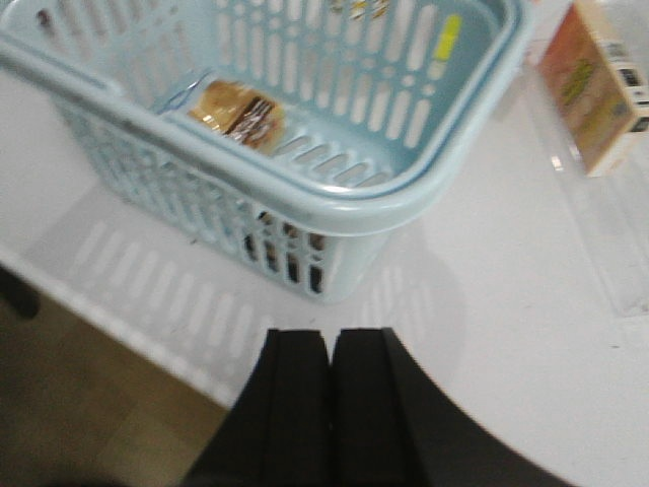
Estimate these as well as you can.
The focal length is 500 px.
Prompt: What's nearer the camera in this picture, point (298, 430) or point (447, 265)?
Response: Point (298, 430)

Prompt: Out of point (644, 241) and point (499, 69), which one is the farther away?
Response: Point (644, 241)

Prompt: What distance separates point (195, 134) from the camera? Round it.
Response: 25 cm

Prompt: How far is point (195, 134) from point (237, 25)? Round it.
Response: 26 cm

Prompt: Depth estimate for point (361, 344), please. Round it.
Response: 11 cm

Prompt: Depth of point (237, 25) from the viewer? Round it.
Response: 47 cm

